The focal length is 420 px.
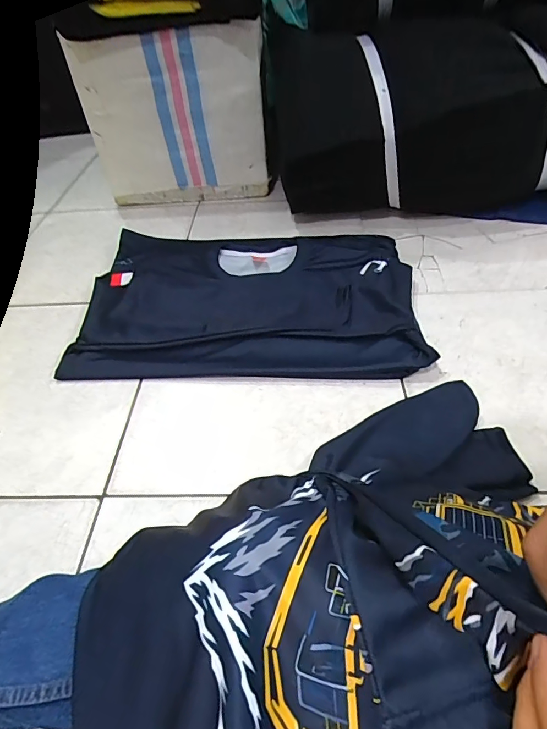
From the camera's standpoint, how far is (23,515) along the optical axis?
500mm

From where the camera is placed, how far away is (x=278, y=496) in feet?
1.23

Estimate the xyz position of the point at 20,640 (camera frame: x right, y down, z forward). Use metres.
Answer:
(-0.194, 0.212, 0.322)

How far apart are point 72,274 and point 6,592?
598 millimetres

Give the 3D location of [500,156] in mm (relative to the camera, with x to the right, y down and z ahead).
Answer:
(487, -446, 900)

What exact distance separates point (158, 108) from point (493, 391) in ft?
2.84

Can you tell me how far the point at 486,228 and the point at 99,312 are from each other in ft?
2.68

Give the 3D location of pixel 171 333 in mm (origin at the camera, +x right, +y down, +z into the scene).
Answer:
(-168, -51, 693)

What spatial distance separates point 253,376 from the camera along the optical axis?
646 mm

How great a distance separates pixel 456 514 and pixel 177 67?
942 millimetres

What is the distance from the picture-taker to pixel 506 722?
0.766ft

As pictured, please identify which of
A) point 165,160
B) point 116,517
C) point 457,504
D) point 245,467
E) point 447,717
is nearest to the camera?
point 447,717

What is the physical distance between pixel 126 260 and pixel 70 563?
0.56 m

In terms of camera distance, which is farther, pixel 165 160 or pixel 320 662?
pixel 165 160

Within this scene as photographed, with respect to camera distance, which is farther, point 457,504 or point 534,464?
point 534,464

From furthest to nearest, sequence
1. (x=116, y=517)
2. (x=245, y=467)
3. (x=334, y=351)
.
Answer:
(x=334, y=351)
(x=245, y=467)
(x=116, y=517)

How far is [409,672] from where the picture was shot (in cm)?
24.7

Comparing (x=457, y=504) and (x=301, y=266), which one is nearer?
(x=457, y=504)

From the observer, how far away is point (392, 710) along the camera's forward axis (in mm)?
238

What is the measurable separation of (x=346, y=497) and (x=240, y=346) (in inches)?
15.47

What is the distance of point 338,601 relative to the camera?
26.8cm

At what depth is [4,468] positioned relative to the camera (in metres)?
0.55

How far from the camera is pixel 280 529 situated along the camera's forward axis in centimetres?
30.1
